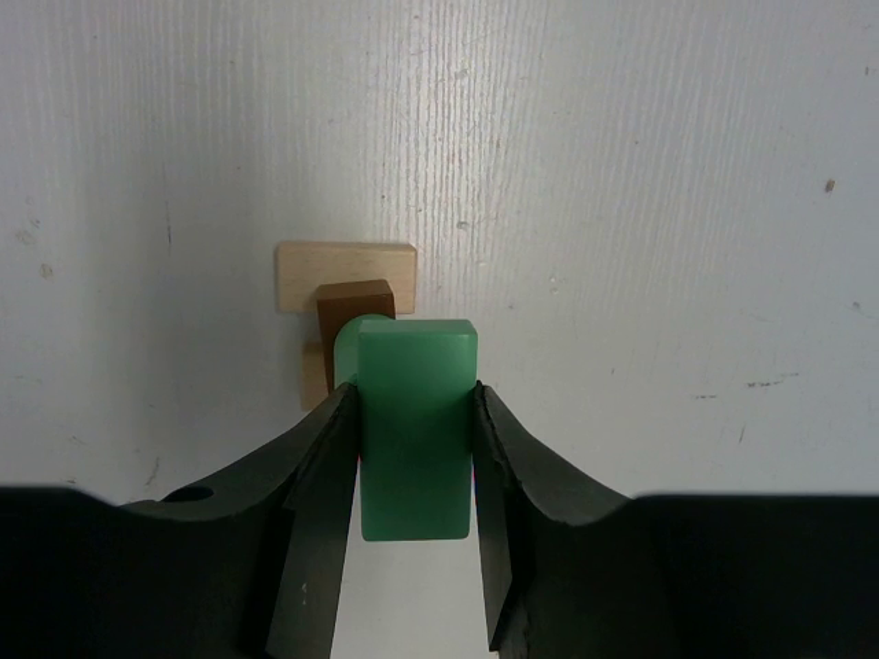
Question: Along the line the hand is pointing, how far ahead of the fingertips does the small dark brown block at x=346, y=301 lie?
Answer: Looks like 5.9 cm.

Question: Along the line the hand is pointing, how far ahead of the fingertips does the light tan block at x=306, y=264 lie?
Answer: Looks like 8.7 cm.

Question: Sideways distance, fingertips to the light tan block at x=306, y=264?
Answer: My estimate is 5.1 cm left.

Question: Work out how far left or right the small dark brown block at x=346, y=301 is from the claw.
Answer: That's 3.0 cm left.

Question: Can you tell me the distance from the gripper's fingers to the smooth rectangular green block at x=416, y=364?
Answer: The fingertips are 1.7 cm from the smooth rectangular green block at x=416, y=364.

